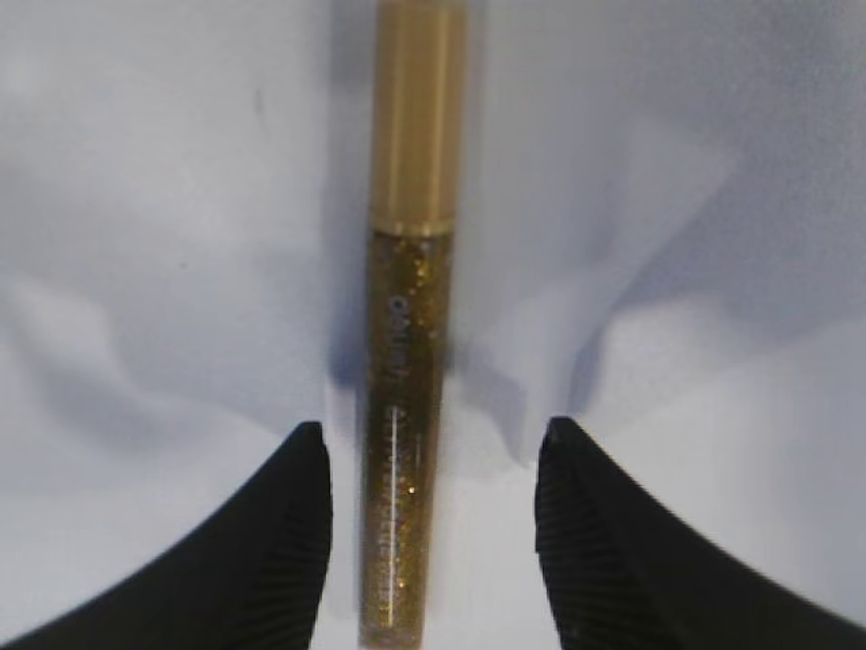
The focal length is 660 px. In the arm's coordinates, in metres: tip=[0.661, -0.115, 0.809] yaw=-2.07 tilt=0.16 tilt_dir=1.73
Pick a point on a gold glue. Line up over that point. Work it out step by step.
Gold glue: at (406, 339)
Where the gripper would land: (429, 439)
Offset right in the image ≈ -0.003 m
Offset up in the image ≈ 0.021 m
Image right, in the arm's axes = (cos(yaw), sin(yaw)) = (cos(-2.07), sin(-2.07)) = (-0.479, -0.878)
Image up, in the arm's axes = (-sin(yaw), cos(yaw)) = (0.878, -0.479)
Move = offset right × image right + offset up × image up = -0.003 × (-0.479, -0.878) + 0.021 × (0.878, -0.479) = (0.020, -0.007) m
Target = tip + move = (0.661, -0.115) + (0.020, -0.007) = (0.681, -0.122) m
Distance to move = √(0.020² + (-0.007)²) = 0.021 m
Already lined up (within 0.02 m)? 0.021 ≥ 0.02, so no
